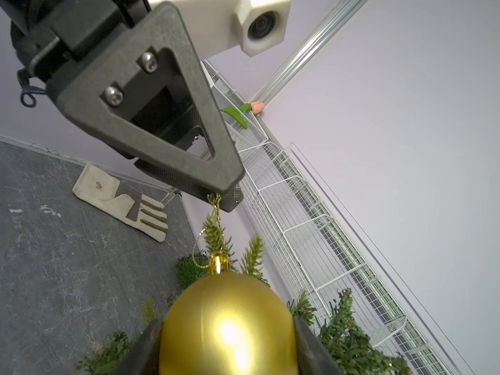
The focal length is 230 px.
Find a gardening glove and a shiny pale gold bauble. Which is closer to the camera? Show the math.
Gardening glove: pixel (100, 189), depth ≈ 60.2 cm
Shiny pale gold bauble: pixel (227, 350), depth ≈ 7.1 cm
Depths: 7.1 < 60.2
Closer: shiny pale gold bauble
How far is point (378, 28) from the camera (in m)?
0.596
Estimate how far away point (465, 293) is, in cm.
40.3
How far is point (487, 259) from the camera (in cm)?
39.6
